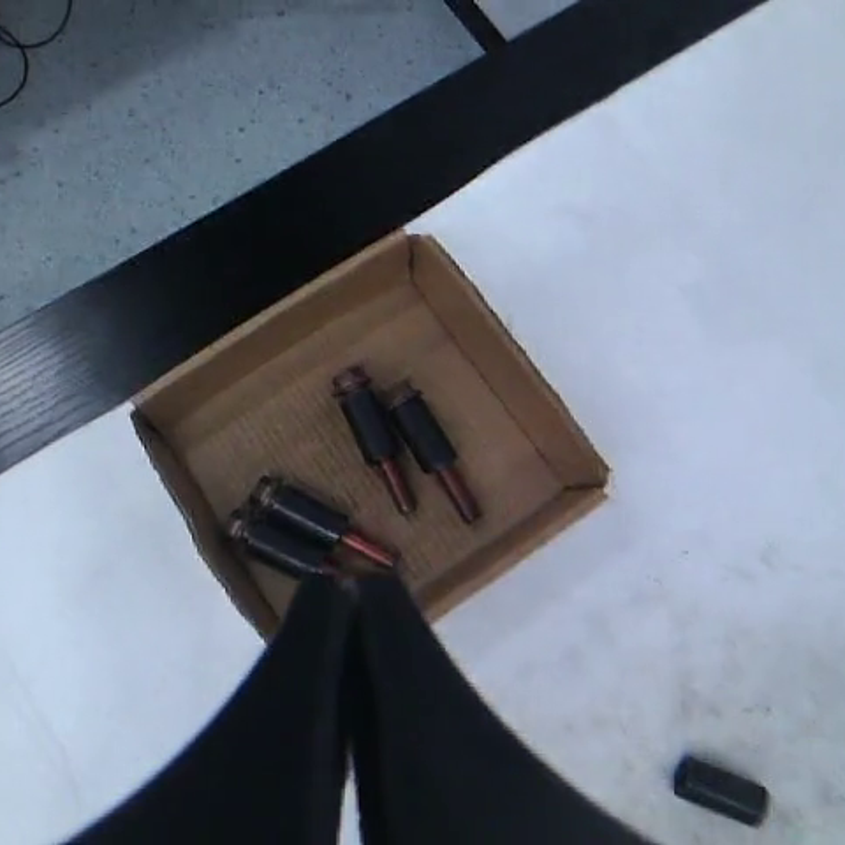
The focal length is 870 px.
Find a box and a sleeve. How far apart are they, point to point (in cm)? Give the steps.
Box: at (513, 393), depth ≈ 40.8 cm
Sleeve: at (720, 789), depth ≈ 36.6 cm
Offset in the image plane ≈ 18.2 cm
Depth offset = 40.8 - 36.6 = 4.2 cm
Distance = √(offset in the image plane² + depth offset²) = √(18.2² + 4.2²) = 18.7 cm
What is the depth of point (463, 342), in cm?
42.1
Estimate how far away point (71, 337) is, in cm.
43.7
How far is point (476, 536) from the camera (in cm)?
40.6
